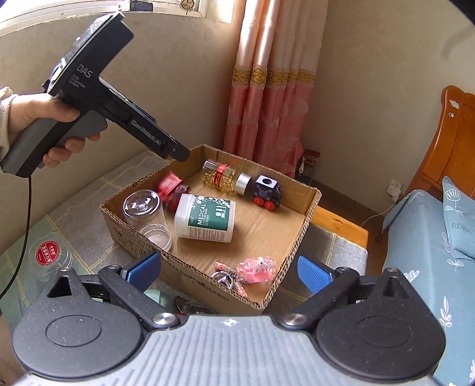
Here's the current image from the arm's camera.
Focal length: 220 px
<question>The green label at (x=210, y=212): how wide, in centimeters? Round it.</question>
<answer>About 5 centimeters.</answer>
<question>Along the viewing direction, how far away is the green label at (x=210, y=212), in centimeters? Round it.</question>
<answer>About 31 centimeters.</answer>
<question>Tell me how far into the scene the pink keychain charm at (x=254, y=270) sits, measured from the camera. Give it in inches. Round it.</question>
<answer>About 11 inches.</answer>
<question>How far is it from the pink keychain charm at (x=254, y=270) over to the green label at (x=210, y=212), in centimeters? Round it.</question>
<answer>About 10 centimeters.</answer>
